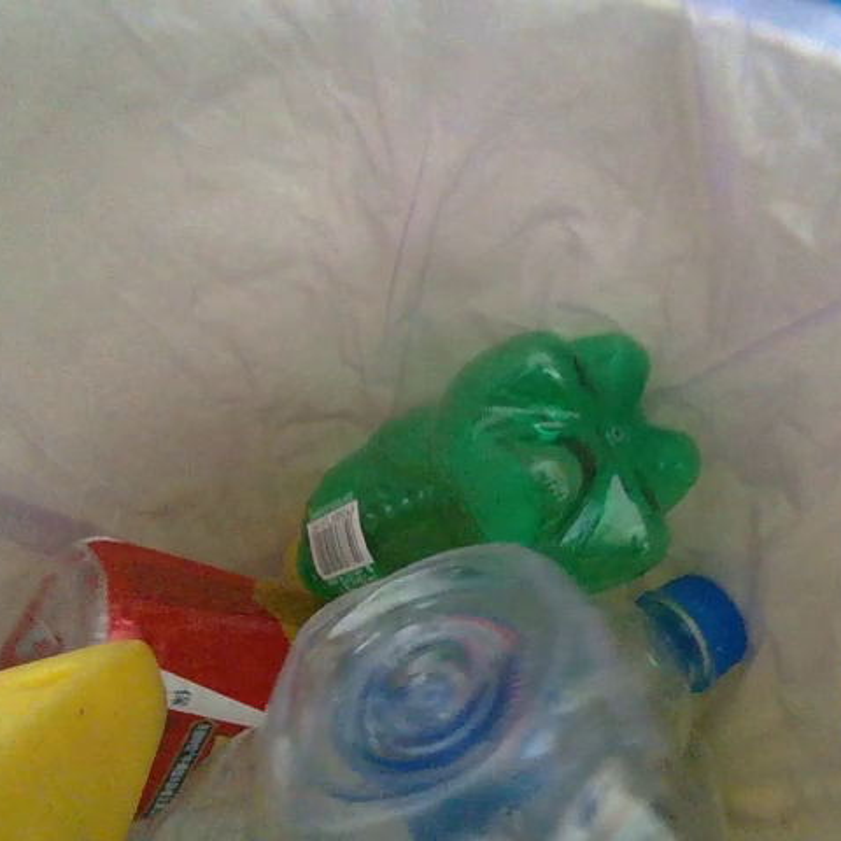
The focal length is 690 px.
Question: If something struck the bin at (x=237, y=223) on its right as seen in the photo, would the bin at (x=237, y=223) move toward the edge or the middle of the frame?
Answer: the edge

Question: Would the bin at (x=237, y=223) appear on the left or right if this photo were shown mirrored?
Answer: right

